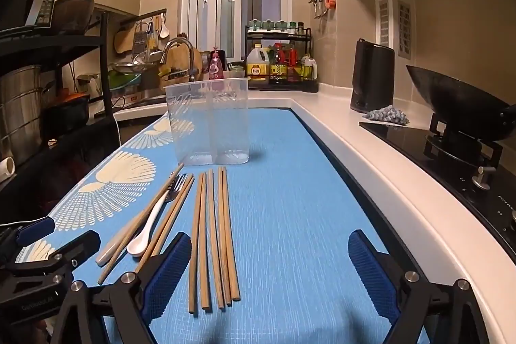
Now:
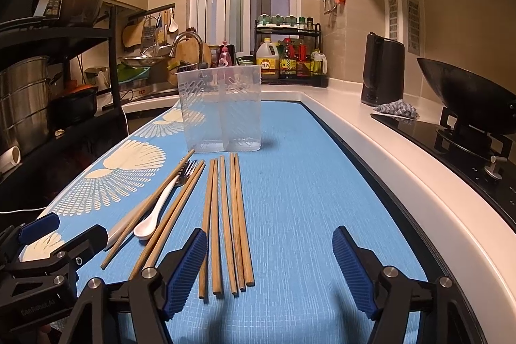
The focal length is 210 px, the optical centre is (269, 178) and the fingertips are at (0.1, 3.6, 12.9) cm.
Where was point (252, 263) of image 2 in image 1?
[238, 279]
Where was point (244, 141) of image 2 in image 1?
[232, 154]
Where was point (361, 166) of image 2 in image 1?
[348, 177]
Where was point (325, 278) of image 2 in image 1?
[307, 293]
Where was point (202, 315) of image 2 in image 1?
[193, 328]
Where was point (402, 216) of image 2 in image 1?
[387, 229]
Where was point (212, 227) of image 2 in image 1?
[200, 243]
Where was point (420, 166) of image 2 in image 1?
[405, 178]
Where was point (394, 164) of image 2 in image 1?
[379, 178]
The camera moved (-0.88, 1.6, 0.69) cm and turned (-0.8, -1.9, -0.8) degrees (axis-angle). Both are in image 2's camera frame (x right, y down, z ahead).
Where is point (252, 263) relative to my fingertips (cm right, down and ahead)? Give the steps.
Same point in image 1: (238, 279)
Lens distortion: too large to triangulate
Depth ≈ 16.5 cm
Right of the camera ≈ -1.4 cm
Down from the camera ≈ 7.2 cm
Offset = (right, down, depth) - fingertips = (-1.4, 7.2, 16.5) - (0.1, 3.6, 12.9) = (-1.5, 3.6, 3.6) cm
Between the fingers? no
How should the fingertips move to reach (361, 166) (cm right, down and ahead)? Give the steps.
Same point in image 1: (348, 177)
Lens distortion: too large to triangulate
Depth ≈ 30.9 cm
Right of the camera ≈ 14.7 cm
Down from the camera ≈ -1.9 cm
Offset = (right, down, depth) - fingertips = (14.7, -1.9, 30.9) - (0.1, 3.6, 12.9) = (14.6, -5.5, 18.0) cm
Between the fingers? no
